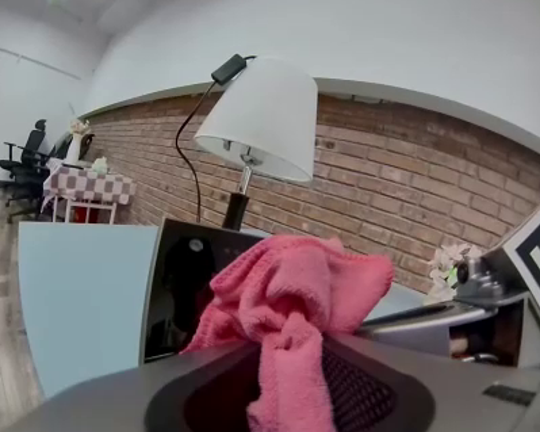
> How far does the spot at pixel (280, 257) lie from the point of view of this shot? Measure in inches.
4.1
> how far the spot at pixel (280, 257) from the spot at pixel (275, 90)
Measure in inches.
10.9
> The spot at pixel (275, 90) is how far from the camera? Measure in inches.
11.2
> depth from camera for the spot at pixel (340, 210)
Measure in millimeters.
781
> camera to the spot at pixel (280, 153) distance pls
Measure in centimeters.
27.2
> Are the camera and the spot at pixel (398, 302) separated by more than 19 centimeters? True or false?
True.
